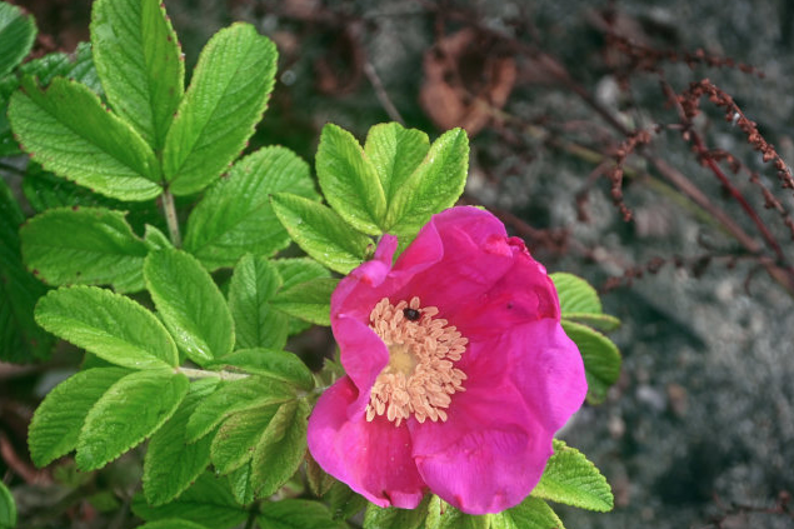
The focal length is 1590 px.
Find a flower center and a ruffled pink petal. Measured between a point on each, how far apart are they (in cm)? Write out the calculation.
Flower center: at (415, 362), depth ≈ 35.5 cm
Ruffled pink petal: at (363, 449), depth ≈ 33.8 cm
Offset in the image plane ≈ 2.2 cm
Depth offset = 35.5 - 33.8 = 1.7 cm
Straight-line distance = √(offset in the image plane² + depth offset²) = √(2.2² + 1.7²) = 2.8 cm
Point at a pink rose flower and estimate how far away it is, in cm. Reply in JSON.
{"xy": [447, 369], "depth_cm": 35.3}
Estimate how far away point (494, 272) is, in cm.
33.9
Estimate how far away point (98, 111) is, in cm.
37.9
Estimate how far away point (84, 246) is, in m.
0.391
